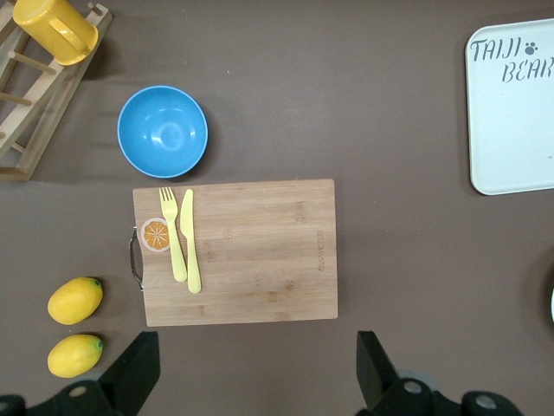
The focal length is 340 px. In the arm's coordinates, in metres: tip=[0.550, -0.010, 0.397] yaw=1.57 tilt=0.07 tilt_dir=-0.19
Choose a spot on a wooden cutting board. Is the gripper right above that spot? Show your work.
Wooden cutting board: pixel (266, 238)
Where the gripper would land: (276, 213)
Gap right in the picture: about -0.018 m
Gap up in the picture: about -0.041 m
Picture right, in the arm's axes = (cos(yaw), sin(yaw)) = (cos(1.57), sin(1.57)) = (0.001, 1.000)
Picture up, in the arm's axes = (-sin(yaw), cos(yaw)) = (-1.000, 0.001)
Move = gap right * picture right + gap up * picture up = -0.018 * (0.001, 1.000) + (-0.041) * (-1.000, 0.001) = (0.041, -0.018) m
Target = tip + move = (0.550, -0.010) + (0.041, -0.018) = (0.591, -0.028) m
Length of the move = sqrt(0.041^2 + (-0.018)^2) = 0.045 m
Lined up (within 0.02 m)? 0.045 >= 0.02, so no
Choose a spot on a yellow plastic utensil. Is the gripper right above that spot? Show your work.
Yellow plastic utensil: pixel (170, 210)
Where the gripper would land: (276, 213)
Gap right in the picture: about -0.172 m
Gap up in the picture: about 0.010 m
Picture right, in the arm's axes = (cos(yaw), sin(yaw)) = (cos(1.57), sin(1.57)) = (0.001, 1.000)
Picture up, in the arm's axes = (-sin(yaw), cos(yaw)) = (-1.000, 0.001)
Move = gap right * picture right + gap up * picture up = -0.172 * (0.001, 1.000) + 0.010 * (-1.000, 0.001) = (-0.010, -0.172) m
Target = tip + move = (0.550, -0.010) + (-0.010, -0.172) = (0.540, -0.182) m
Length of the move = sqrt((-0.010)^2 + (-0.172)^2) = 0.172 m
Lined up (within 0.02 m)? 0.172 >= 0.02, so no
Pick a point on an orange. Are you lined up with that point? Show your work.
Orange: pixel (154, 234)
Where the gripper would land: (276, 213)
Gap right in the picture: about -0.201 m
Gap up in the picture: about -0.030 m
Picture right, in the arm's axes = (cos(yaw), sin(yaw)) = (cos(1.57), sin(1.57)) = (0.001, 1.000)
Picture up, in the arm's axes = (-sin(yaw), cos(yaw)) = (-1.000, 0.001)
Move = gap right * picture right + gap up * picture up = -0.201 * (0.001, 1.000) + (-0.030) * (-1.000, 0.001) = (0.030, -0.201) m
Target = tip + move = (0.550, -0.010) + (0.030, -0.201) = (0.580, -0.211) m
Length of the move = sqrt(0.030^2 + (-0.201)^2) = 0.203 m
Lined up (within 0.02 m)? 0.203 >= 0.02, so no
